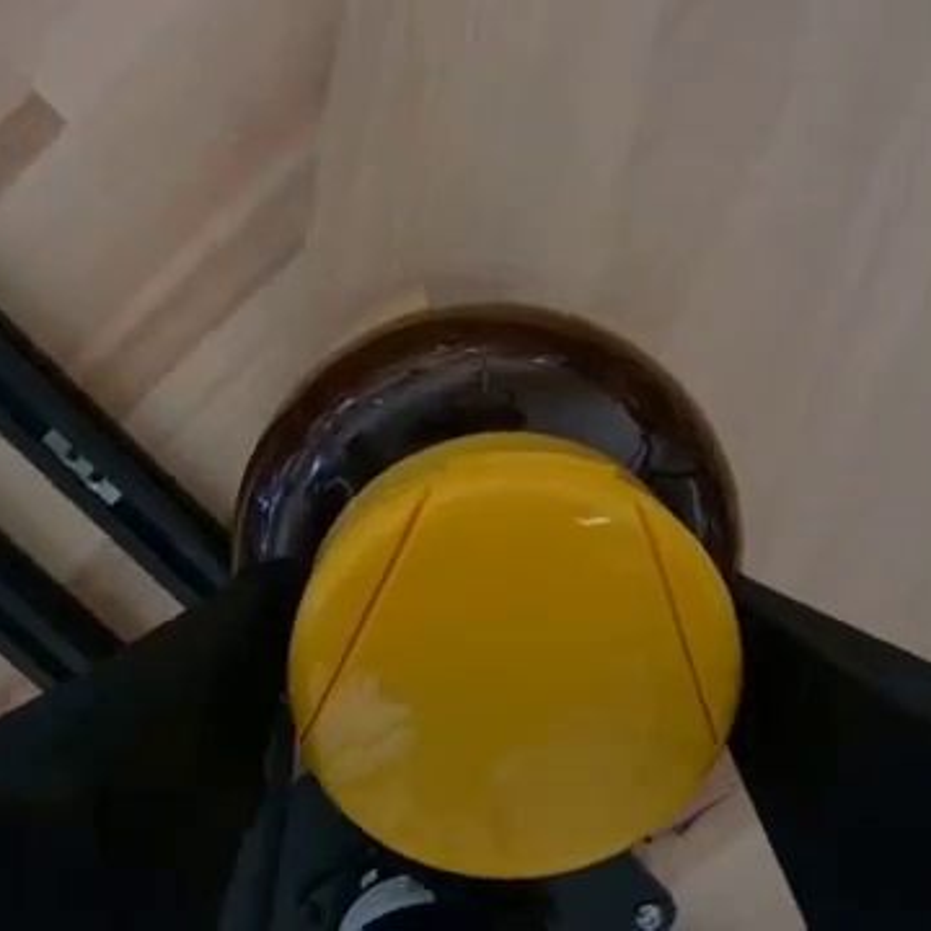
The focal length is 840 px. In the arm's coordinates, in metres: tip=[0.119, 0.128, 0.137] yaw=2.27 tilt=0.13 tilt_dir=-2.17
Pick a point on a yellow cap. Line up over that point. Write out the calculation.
Yellow cap: pixel (515, 660)
Spot straight below the gripper: (507, 618)
Gap right in the picture ≈ 0.000 m
Gap up in the picture ≈ 0.006 m (measured in the arm's xy plane; from this camera angle, the point appears below the landing spot)
Picture right, in the arm's axes = (cos(yaw), sin(yaw)) = (cos(2.27), sin(2.27)) = (-0.644, 0.765)
Picture up, in the arm's axes = (-sin(yaw), cos(yaw)) = (-0.765, -0.644)
Move = gap right · picture right + gap up · picture up = 0.000 · (-0.644, 0.765) + 0.006 · (-0.765, -0.644) = (-0.005, -0.004) m
Goal = tip + move = (0.119, 0.128) + (-0.005, -0.004) = (0.114, 0.124) m
Distance to move = √((-0.005)² + (-0.004)²) = 0.006 m
Lined up to begin with (within 0.02 m)? 0.006 < 0.02, so yes
